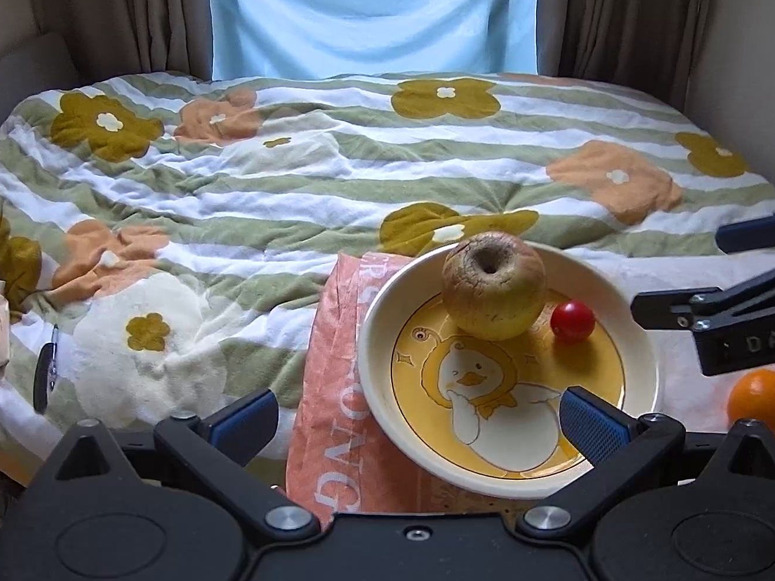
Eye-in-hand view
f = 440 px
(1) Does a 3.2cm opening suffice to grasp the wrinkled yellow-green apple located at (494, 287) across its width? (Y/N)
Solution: N
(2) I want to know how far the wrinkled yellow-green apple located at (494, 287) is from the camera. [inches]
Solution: Somewhere near 10.5in.
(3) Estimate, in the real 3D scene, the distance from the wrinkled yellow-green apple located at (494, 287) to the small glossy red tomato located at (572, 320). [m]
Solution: Estimated: 0.069m.
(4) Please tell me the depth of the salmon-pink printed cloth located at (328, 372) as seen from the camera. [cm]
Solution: 28.2cm from the camera.
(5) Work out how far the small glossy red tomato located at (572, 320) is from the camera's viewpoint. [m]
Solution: The depth is 0.291m.
